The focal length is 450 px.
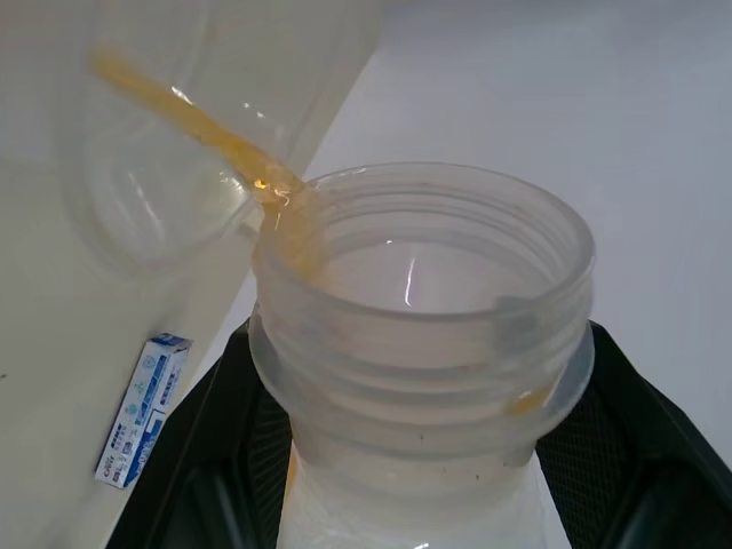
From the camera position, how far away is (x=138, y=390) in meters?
0.418

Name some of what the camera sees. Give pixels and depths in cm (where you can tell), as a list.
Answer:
- thin orange stream [193,119]
- small blue-and-white packet [142,405]: 42.1 cm

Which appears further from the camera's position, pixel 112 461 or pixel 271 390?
pixel 112 461

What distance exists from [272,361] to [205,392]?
0.011 meters

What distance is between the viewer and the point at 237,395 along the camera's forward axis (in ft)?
0.211

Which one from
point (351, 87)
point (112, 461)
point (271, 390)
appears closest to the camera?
point (271, 390)

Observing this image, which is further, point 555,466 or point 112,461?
point 112,461

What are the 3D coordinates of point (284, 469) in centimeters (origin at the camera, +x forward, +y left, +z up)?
(7.5, 1.3, -3.3)

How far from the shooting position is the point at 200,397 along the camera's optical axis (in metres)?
0.065

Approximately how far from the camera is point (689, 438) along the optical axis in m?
0.063

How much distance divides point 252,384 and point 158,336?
412mm

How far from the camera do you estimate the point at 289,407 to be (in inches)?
2.66

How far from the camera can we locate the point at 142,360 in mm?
414

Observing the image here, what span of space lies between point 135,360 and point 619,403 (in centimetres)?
42.9

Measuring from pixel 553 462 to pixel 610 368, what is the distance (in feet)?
0.063

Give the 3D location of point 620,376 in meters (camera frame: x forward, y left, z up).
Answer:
(0.069, -0.041, -0.016)

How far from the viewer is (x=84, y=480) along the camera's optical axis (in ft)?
1.374

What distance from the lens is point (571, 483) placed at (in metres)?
0.072
